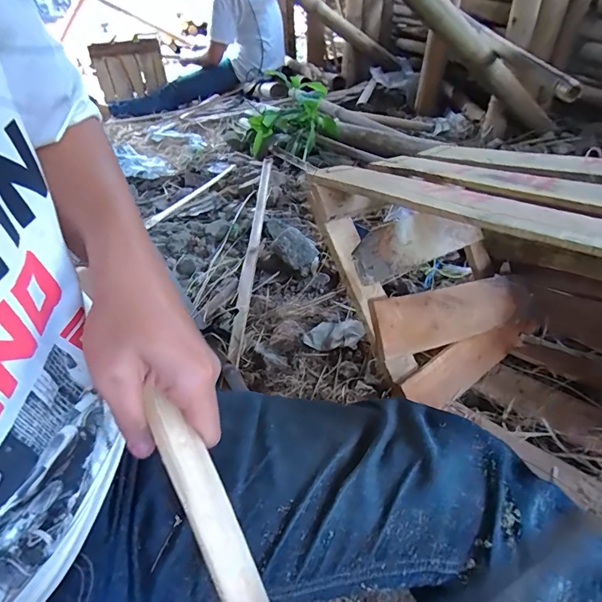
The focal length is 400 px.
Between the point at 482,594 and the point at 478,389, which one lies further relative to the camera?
the point at 478,389

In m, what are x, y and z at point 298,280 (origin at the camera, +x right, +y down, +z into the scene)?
(-0.005, -0.047, 0.909)

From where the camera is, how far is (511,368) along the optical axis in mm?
636

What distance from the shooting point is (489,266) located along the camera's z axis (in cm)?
72.7

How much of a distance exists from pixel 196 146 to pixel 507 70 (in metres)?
1.202

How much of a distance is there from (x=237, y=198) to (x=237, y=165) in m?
0.344

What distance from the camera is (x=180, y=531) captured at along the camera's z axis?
1.018 feet

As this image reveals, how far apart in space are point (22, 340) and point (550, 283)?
0.714 metres

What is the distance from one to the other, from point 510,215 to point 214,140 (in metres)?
1.586

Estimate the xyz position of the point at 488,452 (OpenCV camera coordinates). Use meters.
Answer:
(0.155, 0.125, 0.333)

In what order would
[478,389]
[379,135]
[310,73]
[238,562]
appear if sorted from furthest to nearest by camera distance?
[310,73], [379,135], [478,389], [238,562]

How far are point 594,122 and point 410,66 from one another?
3.110 feet

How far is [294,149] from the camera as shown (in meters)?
1.440

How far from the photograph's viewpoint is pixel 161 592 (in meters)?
0.308

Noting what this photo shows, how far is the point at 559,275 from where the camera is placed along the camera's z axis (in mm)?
648

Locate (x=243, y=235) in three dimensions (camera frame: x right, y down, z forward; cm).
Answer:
(-15.2, -17.5, 107.4)

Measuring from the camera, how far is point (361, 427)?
0.356m

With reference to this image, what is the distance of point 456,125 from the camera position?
1435mm

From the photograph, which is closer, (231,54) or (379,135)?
(379,135)

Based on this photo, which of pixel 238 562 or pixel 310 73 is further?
pixel 310 73

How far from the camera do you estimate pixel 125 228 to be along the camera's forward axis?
27.8 cm

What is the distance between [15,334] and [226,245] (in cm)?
81.1

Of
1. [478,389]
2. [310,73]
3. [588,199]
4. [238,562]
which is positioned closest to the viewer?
[238,562]
